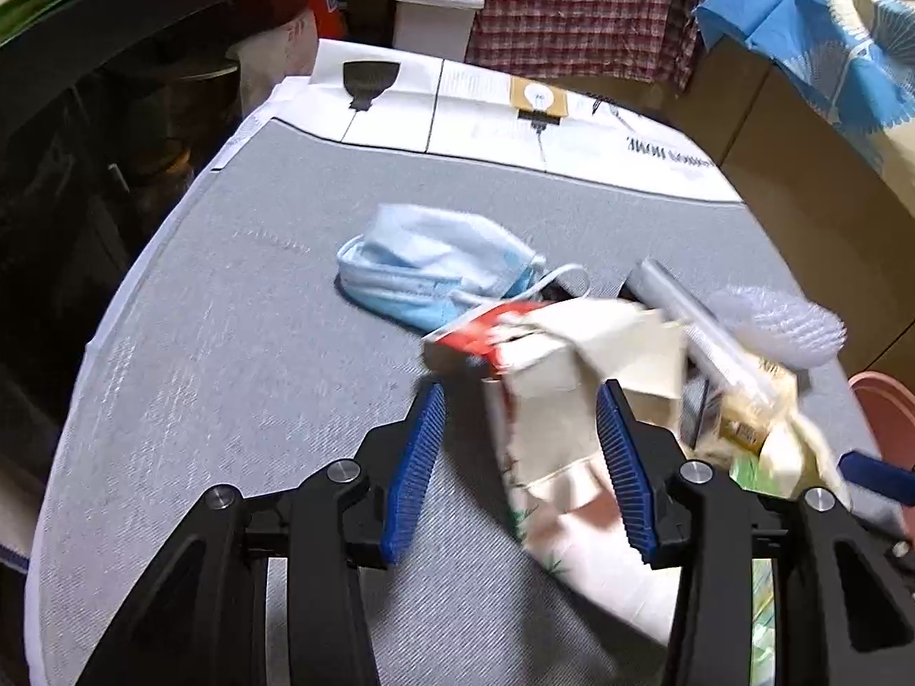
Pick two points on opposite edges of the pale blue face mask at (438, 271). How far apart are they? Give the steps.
True size ≈ 9.9 cm
Edges: (336, 255), (532, 286)
Size in the image = √((532 − 336)² + (286 − 255)²) = 198 px
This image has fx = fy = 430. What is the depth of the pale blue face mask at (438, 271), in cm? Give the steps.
Depth = focal length × true size / size in the image = 430 × 9.9 / 198 = 21.5 cm
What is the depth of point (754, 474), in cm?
14.4
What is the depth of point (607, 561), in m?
0.130
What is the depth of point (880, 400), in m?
0.336
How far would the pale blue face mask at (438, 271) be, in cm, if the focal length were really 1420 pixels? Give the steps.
Depth = focal length × true size / size in the image = 1420 × 9.9 / 198 = 71.0 cm
